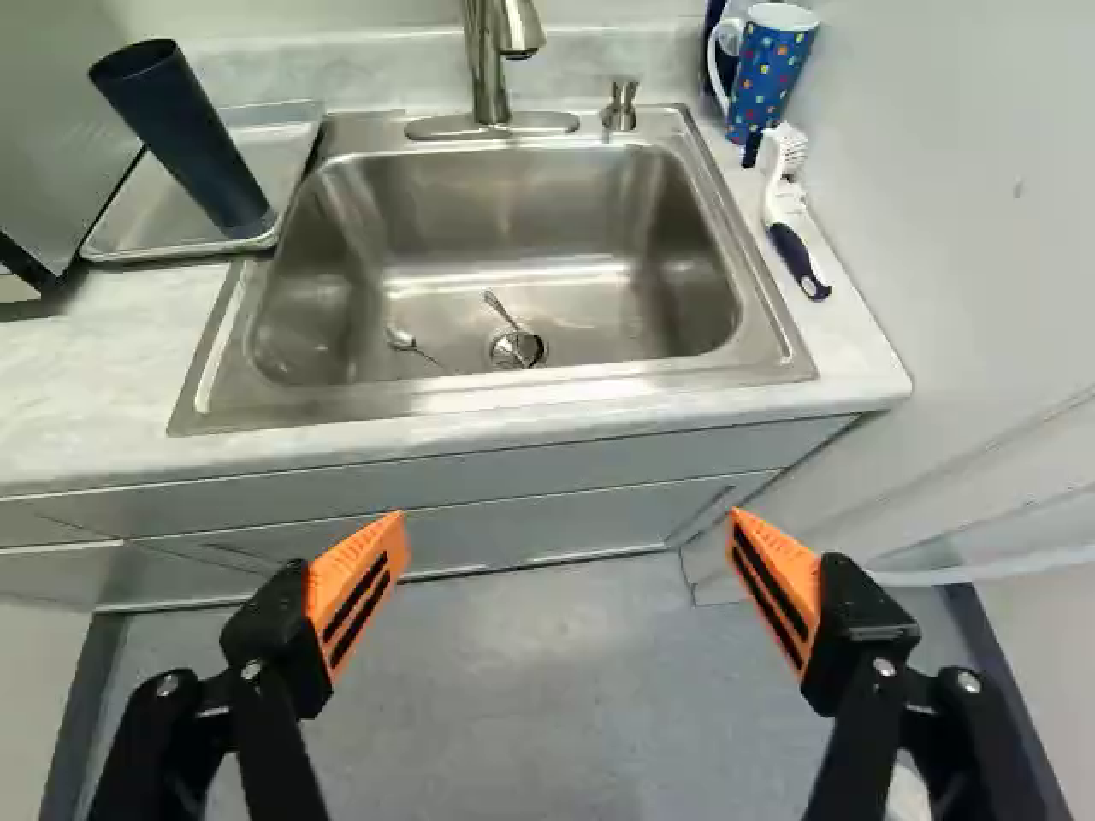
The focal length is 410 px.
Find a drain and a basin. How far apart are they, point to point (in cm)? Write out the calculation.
Drain: pixel (515, 349), depth: about 68.7 cm
Basin: pixel (609, 247), depth: about 73.2 cm
Offset in the image plane: about 25.3 cm
Depth offset = 73.2 - 68.7 = 4.5 cm
Distance = sqrt(offset in the image plane^2 + depth offset^2) = sqrt(25.3^2 + 4.5^2) = 25.7 cm
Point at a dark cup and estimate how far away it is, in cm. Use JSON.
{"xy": [149, 84], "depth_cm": 35.6}
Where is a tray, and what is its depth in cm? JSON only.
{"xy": [149, 223], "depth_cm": 51.0}
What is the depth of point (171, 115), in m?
0.384
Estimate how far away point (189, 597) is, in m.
0.833
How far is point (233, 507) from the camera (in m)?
0.446
